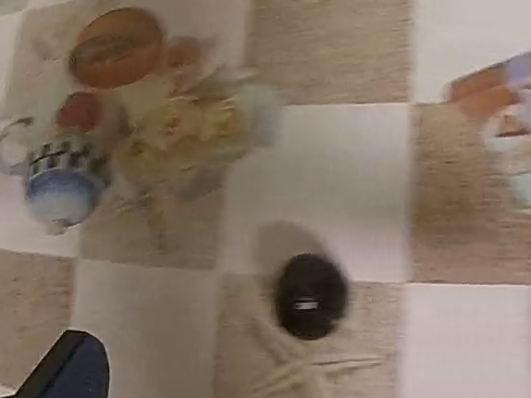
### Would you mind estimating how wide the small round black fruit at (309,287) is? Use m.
Just about 0.022 metres.

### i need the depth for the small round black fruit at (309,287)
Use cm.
Approximately 16.8 centimetres.

